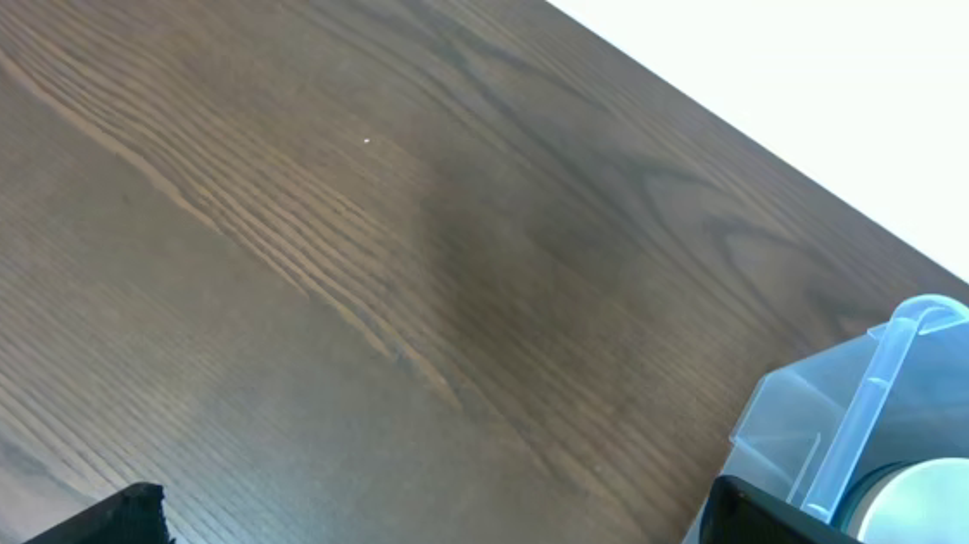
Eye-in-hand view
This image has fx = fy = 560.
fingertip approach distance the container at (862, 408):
16.7 centimetres
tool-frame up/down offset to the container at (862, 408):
10.0 centimetres down
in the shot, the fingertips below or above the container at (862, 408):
below
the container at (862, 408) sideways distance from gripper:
22.9 centimetres to the right
